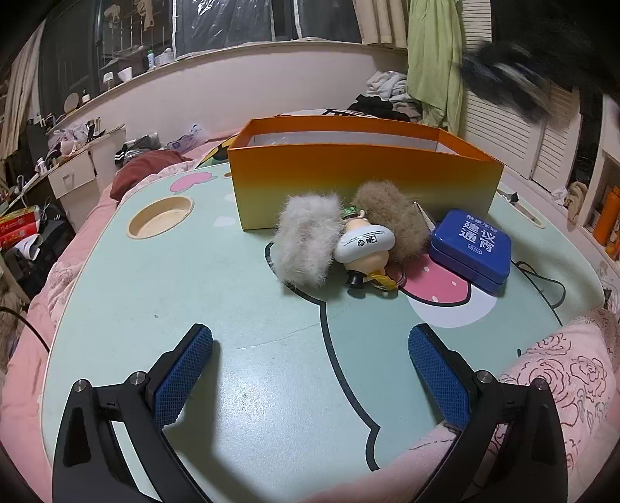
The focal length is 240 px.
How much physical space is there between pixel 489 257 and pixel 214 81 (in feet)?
5.31

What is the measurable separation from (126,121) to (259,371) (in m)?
1.80

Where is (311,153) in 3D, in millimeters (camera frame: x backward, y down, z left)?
(-151, -72, -2)

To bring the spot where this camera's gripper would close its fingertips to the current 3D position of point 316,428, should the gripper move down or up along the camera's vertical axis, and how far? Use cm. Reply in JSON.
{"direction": "down", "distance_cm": 4.5}

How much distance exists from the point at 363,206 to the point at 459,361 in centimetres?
10.5

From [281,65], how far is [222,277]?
1.55 metres

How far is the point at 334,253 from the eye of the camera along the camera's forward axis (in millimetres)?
134

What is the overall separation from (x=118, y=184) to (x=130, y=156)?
19.88 inches

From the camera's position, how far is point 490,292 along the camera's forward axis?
14.3 cm

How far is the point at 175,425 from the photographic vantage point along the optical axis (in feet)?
0.28

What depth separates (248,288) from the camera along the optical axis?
0.16 meters

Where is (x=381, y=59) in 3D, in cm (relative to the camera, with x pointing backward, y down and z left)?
(-115.3, -137.2, -50.2)

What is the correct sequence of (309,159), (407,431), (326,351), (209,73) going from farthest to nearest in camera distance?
(209,73), (309,159), (326,351), (407,431)

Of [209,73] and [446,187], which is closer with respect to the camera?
[446,187]

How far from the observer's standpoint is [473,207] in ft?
0.65

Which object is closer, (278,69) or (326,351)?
(326,351)

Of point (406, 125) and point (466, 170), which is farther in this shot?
point (406, 125)

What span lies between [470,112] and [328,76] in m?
0.91

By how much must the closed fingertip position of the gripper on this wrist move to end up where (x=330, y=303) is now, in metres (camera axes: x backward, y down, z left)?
(-0.018, -0.006, -0.014)

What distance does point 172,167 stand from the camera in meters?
0.78

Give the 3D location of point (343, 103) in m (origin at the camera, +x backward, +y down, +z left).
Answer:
(-1.364, -1.050, -0.233)

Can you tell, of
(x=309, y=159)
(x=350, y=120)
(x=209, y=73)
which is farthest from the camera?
(x=209, y=73)

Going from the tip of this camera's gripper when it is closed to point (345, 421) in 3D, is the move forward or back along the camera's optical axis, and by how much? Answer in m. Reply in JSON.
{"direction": "back", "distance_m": 0.037}

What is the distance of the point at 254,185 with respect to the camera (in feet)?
0.56

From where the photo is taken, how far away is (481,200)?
7.62 inches

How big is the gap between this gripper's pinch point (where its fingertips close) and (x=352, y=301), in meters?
0.03

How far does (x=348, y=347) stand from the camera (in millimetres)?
125
